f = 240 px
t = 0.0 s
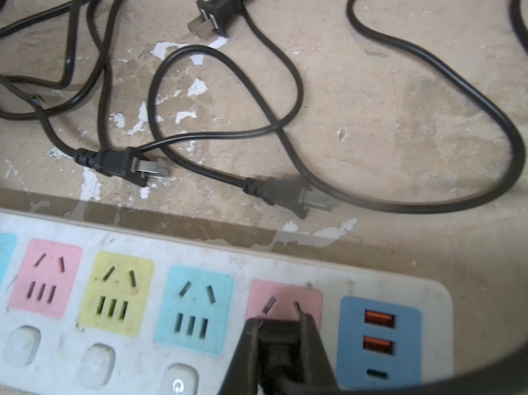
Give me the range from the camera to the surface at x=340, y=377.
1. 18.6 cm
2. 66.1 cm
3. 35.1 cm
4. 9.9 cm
4.
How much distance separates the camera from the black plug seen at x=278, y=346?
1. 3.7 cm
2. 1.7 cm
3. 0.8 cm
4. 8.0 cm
4.
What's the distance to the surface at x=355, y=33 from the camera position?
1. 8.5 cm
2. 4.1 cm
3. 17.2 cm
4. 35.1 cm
3.
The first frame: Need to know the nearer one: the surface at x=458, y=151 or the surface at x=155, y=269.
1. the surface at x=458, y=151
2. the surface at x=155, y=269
2.
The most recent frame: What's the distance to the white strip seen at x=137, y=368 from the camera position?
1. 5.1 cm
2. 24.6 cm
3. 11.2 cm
3.
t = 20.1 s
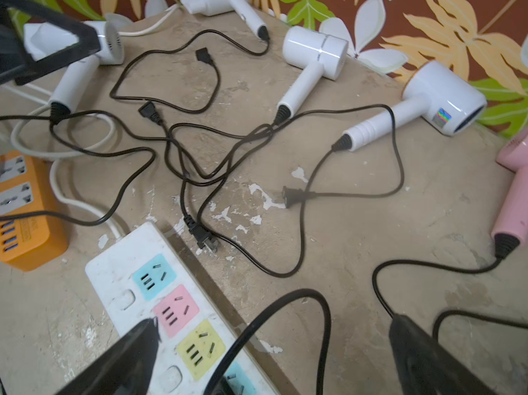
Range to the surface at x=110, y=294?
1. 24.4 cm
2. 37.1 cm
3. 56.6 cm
1.
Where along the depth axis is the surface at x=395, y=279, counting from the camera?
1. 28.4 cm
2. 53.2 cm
1.
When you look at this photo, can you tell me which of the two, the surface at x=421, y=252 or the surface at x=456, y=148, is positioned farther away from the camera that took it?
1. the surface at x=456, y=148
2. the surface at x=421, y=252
1.
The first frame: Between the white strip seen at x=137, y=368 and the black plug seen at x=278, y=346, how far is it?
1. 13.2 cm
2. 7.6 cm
2.
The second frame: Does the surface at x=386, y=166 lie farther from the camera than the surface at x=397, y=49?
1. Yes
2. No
2.
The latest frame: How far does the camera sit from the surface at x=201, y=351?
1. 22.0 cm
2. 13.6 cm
1.
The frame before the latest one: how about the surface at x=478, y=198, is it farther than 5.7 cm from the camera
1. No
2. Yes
2.
